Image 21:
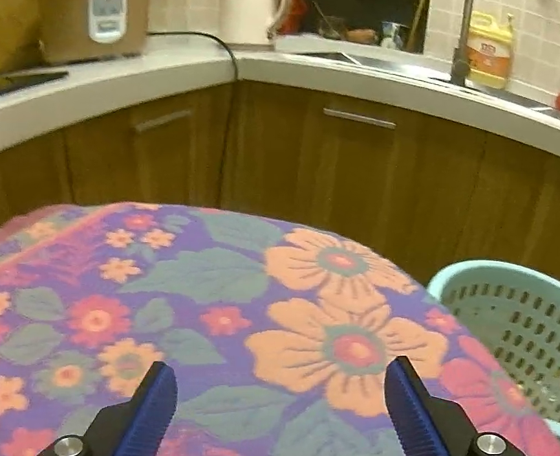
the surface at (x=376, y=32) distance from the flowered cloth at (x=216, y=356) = 129 cm
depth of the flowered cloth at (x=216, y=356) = 23 cm
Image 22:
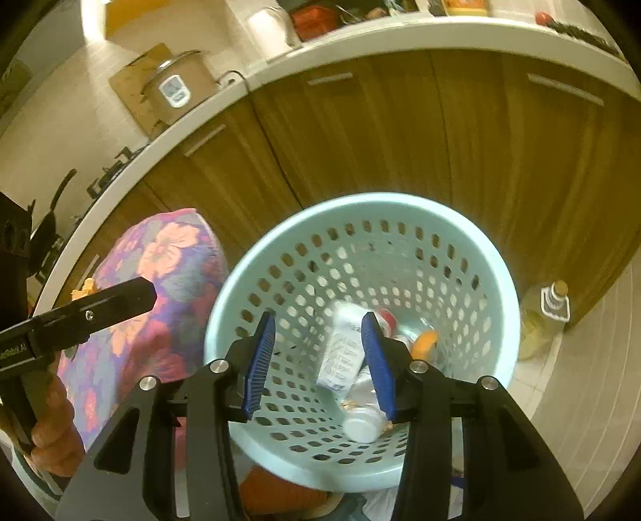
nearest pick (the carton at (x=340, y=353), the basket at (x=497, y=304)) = the basket
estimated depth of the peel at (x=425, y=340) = 29 cm
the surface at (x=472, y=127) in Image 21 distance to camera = 67 cm
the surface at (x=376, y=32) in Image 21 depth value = 122 cm
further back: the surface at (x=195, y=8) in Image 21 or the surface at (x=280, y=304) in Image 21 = the surface at (x=195, y=8) in Image 21
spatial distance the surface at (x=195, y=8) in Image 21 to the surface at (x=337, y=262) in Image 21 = 118 cm
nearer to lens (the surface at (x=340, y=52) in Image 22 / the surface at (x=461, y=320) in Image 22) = the surface at (x=461, y=320) in Image 22
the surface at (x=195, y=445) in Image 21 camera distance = 17 cm
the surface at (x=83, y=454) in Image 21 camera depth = 6 cm
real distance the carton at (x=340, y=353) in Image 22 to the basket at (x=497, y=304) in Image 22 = 22 cm
